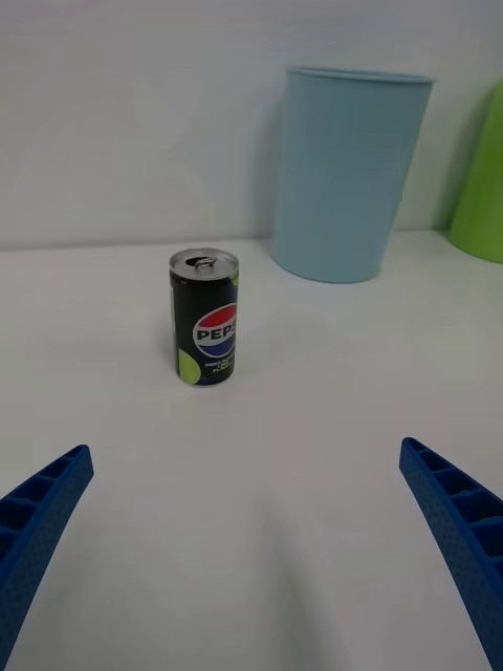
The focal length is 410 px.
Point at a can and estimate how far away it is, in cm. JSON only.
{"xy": [203, 291], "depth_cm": 29.4}
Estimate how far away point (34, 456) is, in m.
0.273
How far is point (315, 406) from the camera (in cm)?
32.8
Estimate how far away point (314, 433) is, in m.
0.304
